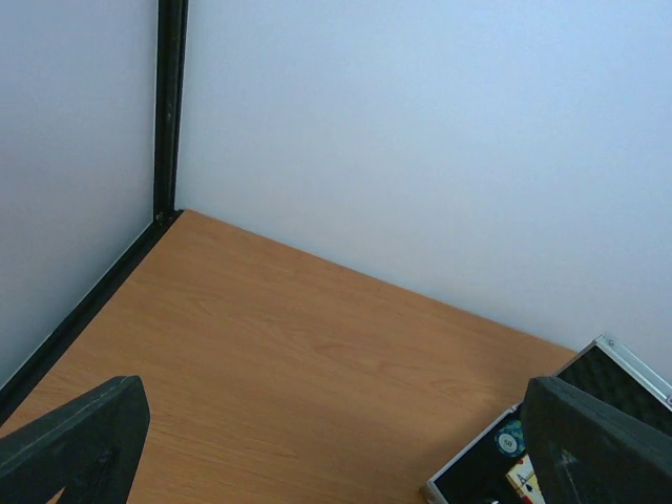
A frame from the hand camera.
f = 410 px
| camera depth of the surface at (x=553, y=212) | 67 cm |
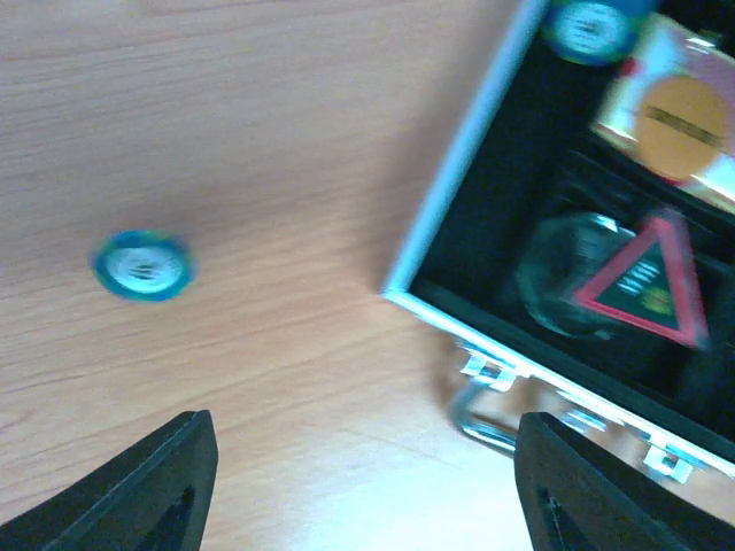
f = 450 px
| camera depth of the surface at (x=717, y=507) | 23 cm |
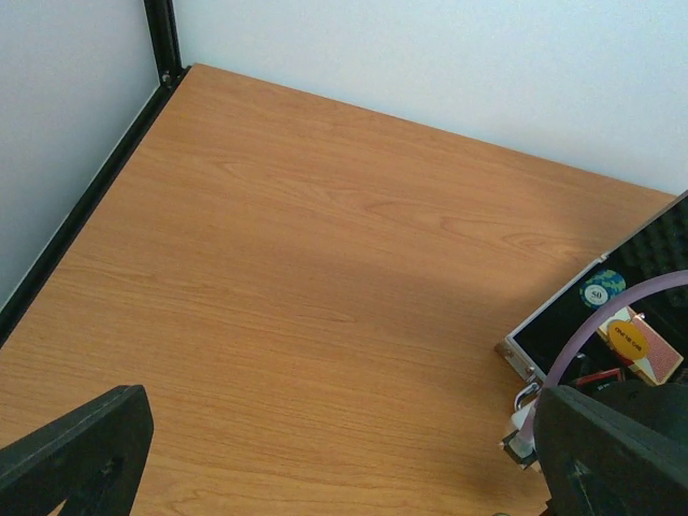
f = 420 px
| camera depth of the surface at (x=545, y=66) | 58 cm |
